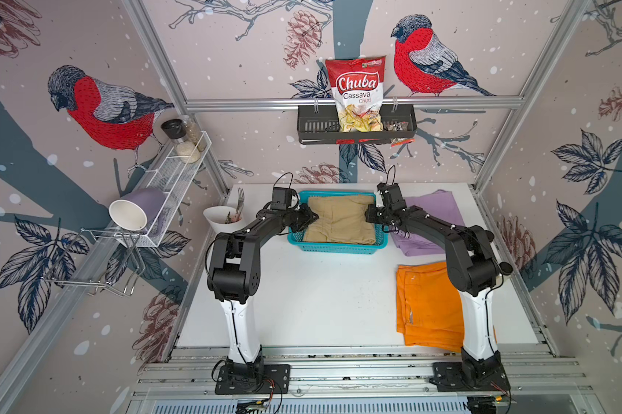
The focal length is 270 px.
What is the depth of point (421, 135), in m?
1.100
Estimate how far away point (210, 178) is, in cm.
118.7
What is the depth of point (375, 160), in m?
1.193
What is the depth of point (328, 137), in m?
0.920
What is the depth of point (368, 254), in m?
0.993
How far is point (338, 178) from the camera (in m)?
1.257
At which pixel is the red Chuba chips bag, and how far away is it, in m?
(360, 104), 0.854 m
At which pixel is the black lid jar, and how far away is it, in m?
(176, 133), 0.795 m
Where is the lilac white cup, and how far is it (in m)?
(135, 212), 0.619 m
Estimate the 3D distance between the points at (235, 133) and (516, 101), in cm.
105.3
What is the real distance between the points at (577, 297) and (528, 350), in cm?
21.9
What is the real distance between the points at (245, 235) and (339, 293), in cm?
44.9
